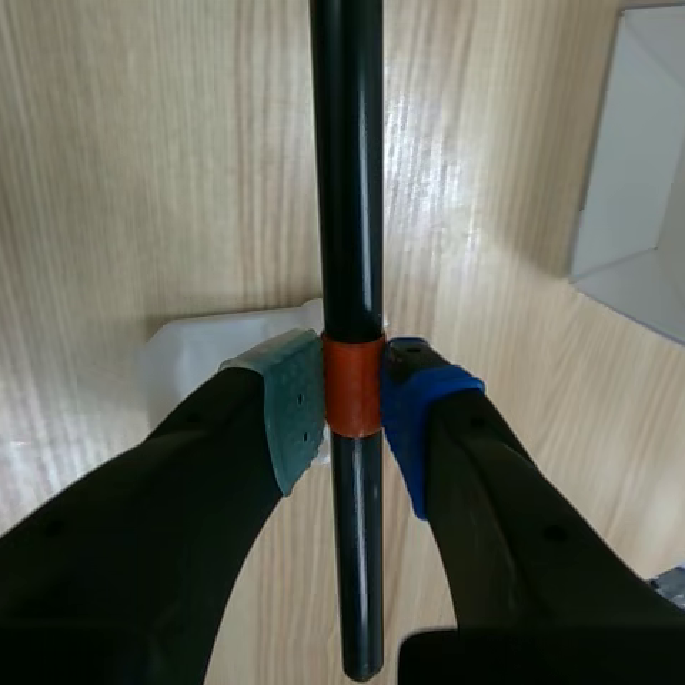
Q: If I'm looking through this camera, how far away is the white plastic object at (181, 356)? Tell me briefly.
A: 183 mm or so.
